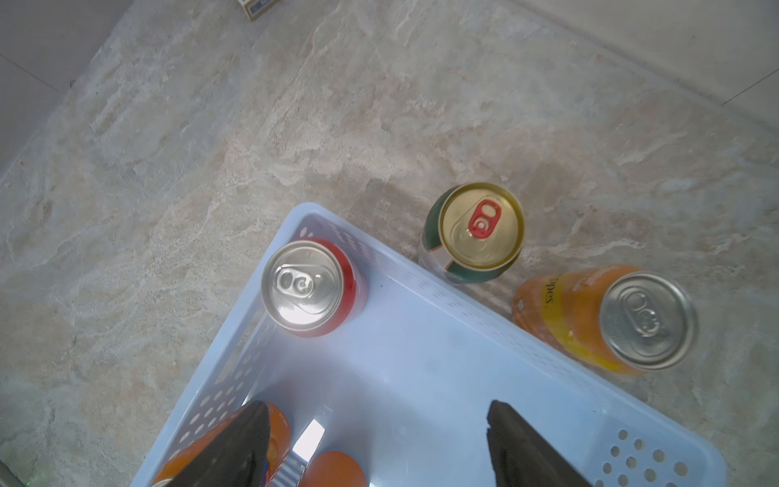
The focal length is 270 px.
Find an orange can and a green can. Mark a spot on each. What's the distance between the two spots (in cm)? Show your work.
Orange can: pixel (615, 315), depth ≈ 16.4 cm
Green can: pixel (469, 246), depth ≈ 17.5 cm
Gap in the image plane ≈ 9.3 cm
Depth gap = 17.5 - 16.4 = 1.1 cm
Straight-line distance = √(gap in the image plane² + depth gap²) = √(9.3² + 1.1²) = 9.4 cm
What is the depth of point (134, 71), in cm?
35.0
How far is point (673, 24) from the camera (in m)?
0.260
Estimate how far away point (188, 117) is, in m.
0.335
